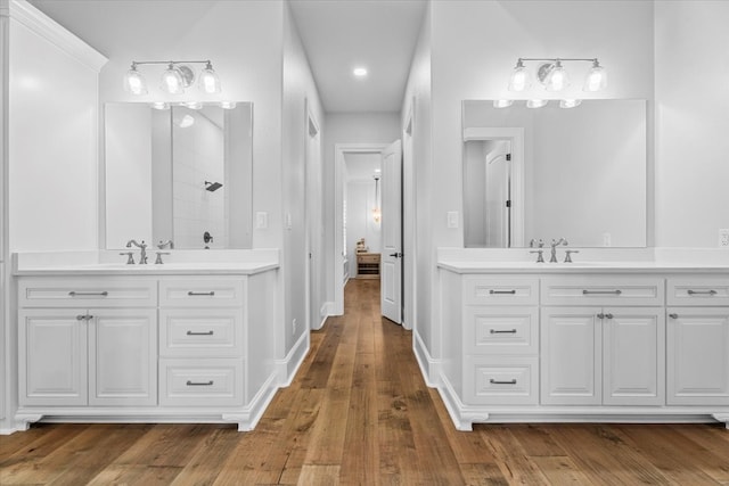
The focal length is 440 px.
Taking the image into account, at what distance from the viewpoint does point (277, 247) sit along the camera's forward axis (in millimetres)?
2988

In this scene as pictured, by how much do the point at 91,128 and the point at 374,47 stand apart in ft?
7.79

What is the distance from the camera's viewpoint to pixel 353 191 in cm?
1172

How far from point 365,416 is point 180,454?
95 centimetres

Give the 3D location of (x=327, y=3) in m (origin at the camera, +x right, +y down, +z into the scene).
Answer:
(-0.27, -1.77, 3.28)

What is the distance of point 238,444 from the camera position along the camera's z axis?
2.13 m

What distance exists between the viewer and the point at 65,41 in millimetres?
2645

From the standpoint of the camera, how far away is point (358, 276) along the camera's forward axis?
11.2 metres

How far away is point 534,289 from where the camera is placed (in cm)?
230

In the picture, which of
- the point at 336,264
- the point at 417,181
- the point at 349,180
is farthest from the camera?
the point at 349,180

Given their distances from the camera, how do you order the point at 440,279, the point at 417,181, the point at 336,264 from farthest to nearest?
the point at 336,264 → the point at 417,181 → the point at 440,279

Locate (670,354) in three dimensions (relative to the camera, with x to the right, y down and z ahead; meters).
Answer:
(1.57, 0.57, 2.28)

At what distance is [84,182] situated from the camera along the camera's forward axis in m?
2.90

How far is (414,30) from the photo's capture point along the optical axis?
3.65m

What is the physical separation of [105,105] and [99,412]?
2.00m

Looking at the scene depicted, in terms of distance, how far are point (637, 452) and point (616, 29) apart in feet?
8.64

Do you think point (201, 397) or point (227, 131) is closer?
point (201, 397)

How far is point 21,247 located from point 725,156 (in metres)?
3.85

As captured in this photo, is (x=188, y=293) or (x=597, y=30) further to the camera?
(x=597, y=30)

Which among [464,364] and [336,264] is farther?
[336,264]

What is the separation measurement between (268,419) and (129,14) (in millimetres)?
2813

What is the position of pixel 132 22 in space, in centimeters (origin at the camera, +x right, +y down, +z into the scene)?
(-158, -151, 303)

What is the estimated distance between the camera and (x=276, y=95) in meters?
2.99
